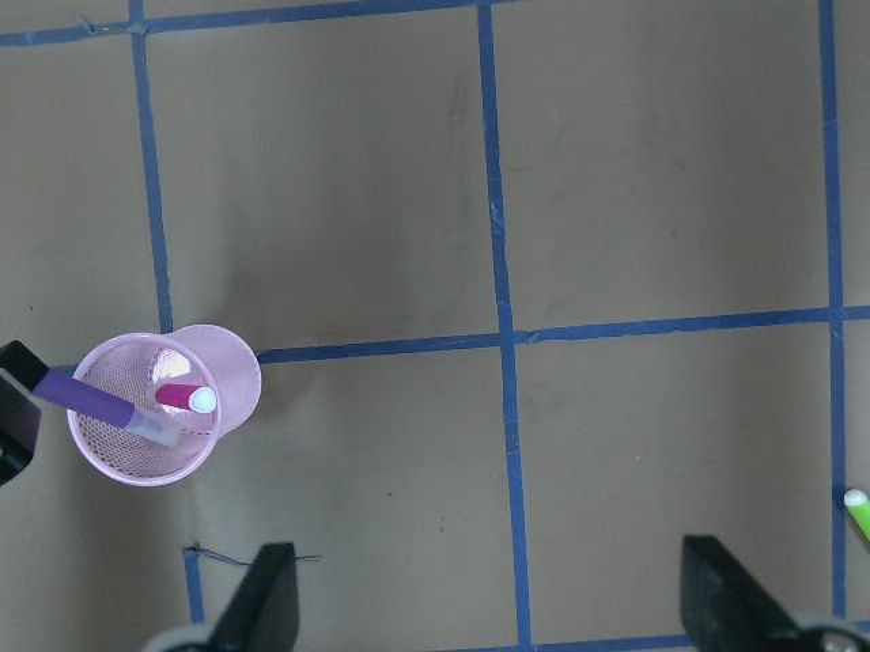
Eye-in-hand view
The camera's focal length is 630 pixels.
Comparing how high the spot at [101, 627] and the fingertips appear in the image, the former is lower.
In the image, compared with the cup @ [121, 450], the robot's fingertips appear lower.
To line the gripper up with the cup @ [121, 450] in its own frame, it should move 207 mm left and 44 mm down.
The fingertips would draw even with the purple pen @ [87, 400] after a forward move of 174 mm.
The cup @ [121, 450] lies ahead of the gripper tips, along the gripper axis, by 225 mm.
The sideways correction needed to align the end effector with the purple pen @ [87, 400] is 197 mm left.
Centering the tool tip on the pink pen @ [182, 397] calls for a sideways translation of 165 mm left.
